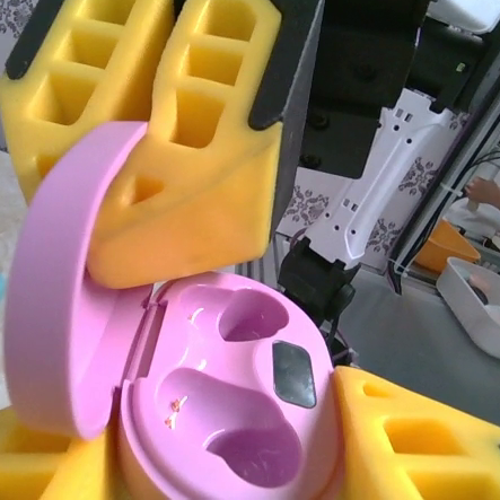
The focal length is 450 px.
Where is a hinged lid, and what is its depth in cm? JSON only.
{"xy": [66, 347], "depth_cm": 5.6}
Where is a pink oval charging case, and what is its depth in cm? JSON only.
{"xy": [210, 370], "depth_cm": 8.0}
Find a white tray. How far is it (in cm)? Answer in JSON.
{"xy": [491, 336], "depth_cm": 74.7}
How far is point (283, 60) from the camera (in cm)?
8.0
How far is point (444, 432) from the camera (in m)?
0.068
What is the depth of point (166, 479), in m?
0.066
